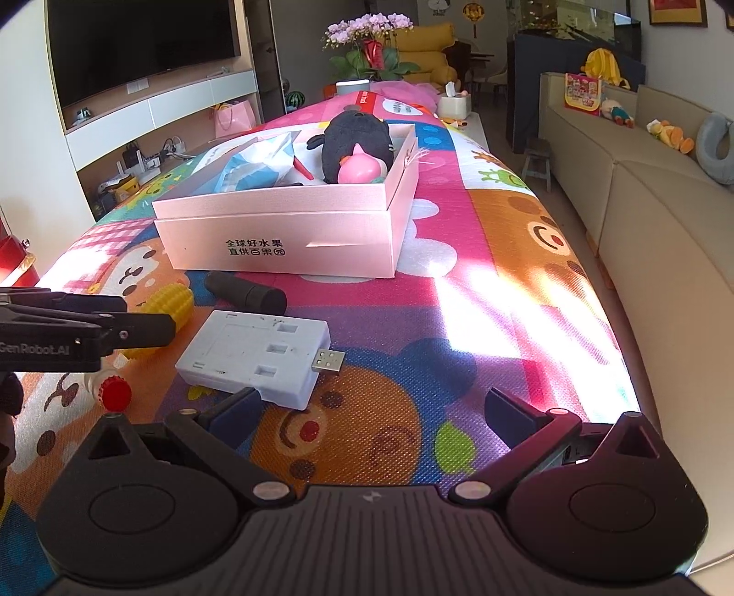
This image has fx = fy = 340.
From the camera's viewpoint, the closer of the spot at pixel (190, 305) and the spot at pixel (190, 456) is the spot at pixel (190, 456).
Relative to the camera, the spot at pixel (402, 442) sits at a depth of 5.6 in.
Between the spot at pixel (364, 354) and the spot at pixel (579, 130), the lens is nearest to the spot at pixel (364, 354).
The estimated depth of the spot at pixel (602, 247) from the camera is 39.5 in.
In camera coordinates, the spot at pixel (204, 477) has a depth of 2.2 in.
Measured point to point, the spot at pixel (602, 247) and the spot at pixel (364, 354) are 46.7 in apart.
